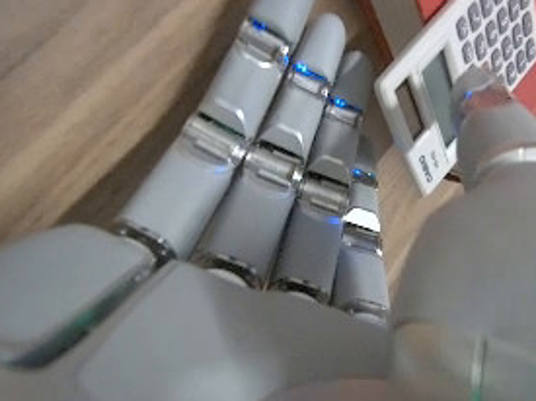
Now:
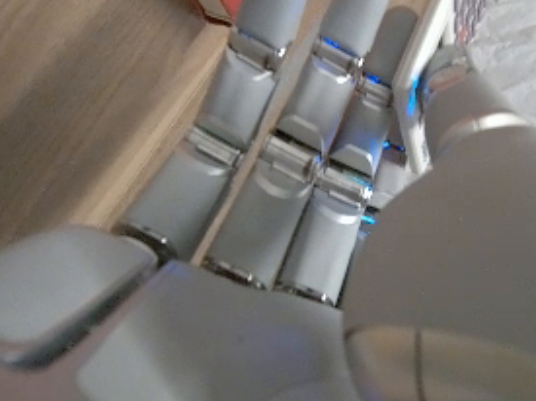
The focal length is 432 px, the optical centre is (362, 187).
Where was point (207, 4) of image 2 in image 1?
hidden
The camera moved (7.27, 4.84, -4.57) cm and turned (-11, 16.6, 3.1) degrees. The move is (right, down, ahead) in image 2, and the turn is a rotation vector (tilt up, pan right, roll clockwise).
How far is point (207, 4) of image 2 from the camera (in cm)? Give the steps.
Same point in image 1: hidden, so can't triangulate
Depth by eye ≈ 27.2 cm
